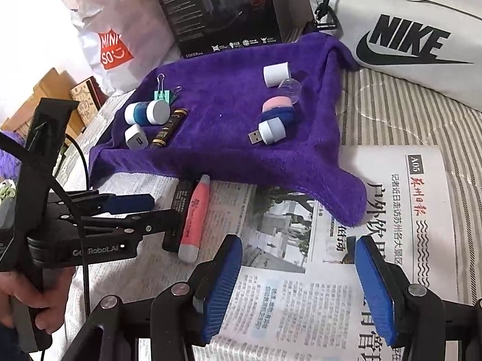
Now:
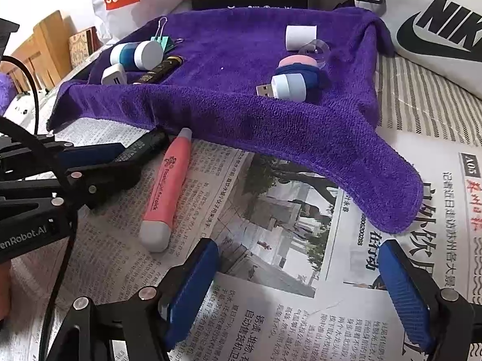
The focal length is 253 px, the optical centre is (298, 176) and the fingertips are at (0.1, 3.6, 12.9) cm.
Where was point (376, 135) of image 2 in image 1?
[334, 162]
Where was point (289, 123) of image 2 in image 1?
[274, 164]
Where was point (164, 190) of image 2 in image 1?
[193, 223]
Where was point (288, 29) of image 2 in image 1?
[265, 70]
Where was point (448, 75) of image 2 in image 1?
[407, 77]
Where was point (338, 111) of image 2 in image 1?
[302, 154]
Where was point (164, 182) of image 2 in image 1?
[192, 217]
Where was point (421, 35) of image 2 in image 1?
[375, 50]
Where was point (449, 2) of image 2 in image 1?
[392, 18]
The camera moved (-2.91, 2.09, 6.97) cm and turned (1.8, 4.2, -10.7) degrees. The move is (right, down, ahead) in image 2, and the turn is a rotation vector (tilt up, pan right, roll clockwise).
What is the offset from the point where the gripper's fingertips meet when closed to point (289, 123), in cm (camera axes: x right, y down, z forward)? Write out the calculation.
Match in image 1: (274, 164)
Lens distortion: small
Corrected for the turn = (274, 164) rotated by (-1.8, -4.2, 10.7) degrees = (257, 166)
Shift in y = 166 − 123 = 43 px
Pixels from centre = 166 − 176 = -10 px
Depth = (focal length × move down − pixels from centre × move ahead) ÷ shift = (253 × 2.09 − (-10) × 6.97) ÷ 43 = (528.77 − (-69.7)) ÷ 43 = 598.47 ÷ 43 = 13.9 cm
Right of the camera = (x − centre x) × depth ÷ focal length = (289 − 298) × 13.9 ÷ 253 = -0.5 cm
Down from the camera = (y − centre y) × depth ÷ focal length = (123 − 176) × 13.9 ÷ 253 = -2.9 cm
Offset = (right, down, depth) − fingertips = (-0.5, -2.9, 13.9) − (0.1, 3.6, 12.9) = (-0.6, -6.5, 1.0) cm
Would closing now pinch that exact spot? no
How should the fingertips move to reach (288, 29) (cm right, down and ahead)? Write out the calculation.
Match in image 1: (265, 70)
Lens distortion: too large to triangulate
Estimated depth ≈ 23.0 cm
Right of the camera ≈ -1.0 cm
Down from the camera ≈ -15.1 cm
Offset = (right, down, depth) − fingertips = (-1.0, -15.1, 23.0) − (0.1, 3.6, 12.9) = (-1.1, -18.7, 10.1) cm
Would closing now pinch that exact spot? no
